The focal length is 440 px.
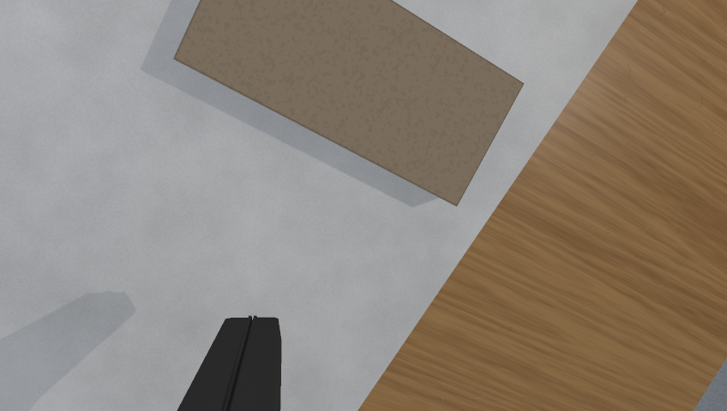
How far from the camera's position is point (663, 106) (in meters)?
0.216

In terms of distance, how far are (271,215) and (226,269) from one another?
3.1 centimetres

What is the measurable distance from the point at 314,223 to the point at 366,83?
0.067 meters

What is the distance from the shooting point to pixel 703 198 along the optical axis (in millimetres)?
231

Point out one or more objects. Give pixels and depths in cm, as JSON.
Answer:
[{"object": "box", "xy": [359, 80], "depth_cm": 16.8}]

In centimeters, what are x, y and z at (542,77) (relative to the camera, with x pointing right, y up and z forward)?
(8.2, 5.9, 20.3)

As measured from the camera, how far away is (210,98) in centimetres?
18.1

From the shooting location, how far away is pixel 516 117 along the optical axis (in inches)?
8.05

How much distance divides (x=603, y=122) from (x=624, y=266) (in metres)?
0.077

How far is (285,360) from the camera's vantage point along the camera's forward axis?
20.9 cm

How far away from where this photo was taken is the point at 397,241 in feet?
0.678

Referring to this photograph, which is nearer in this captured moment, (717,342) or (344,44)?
(344,44)

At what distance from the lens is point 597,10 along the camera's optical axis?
0.659 feet

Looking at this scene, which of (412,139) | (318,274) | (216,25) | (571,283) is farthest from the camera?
(571,283)

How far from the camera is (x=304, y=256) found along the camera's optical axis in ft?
0.657

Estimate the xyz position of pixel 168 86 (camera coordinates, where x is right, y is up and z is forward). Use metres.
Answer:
(-0.078, 0.048, 0.177)

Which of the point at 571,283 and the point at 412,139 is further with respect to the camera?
the point at 571,283

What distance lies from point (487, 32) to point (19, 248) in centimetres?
21.6
